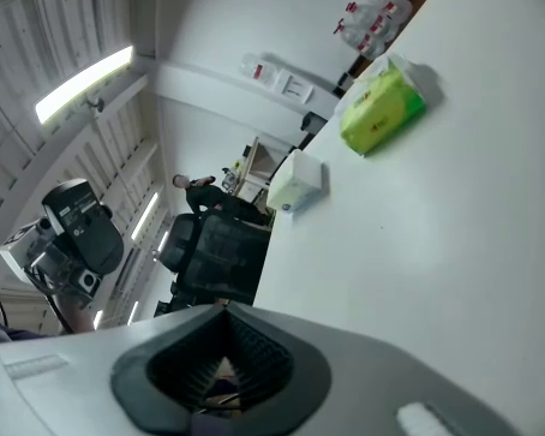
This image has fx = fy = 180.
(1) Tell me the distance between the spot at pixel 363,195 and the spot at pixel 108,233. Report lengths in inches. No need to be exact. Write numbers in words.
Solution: fourteen inches
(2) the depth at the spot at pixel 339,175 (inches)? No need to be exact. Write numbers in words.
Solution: fifteen inches
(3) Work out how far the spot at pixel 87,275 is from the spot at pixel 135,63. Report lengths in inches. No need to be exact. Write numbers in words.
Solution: one hundred thirty inches
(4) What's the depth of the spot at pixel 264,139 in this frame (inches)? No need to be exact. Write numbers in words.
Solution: one hundred fifteen inches
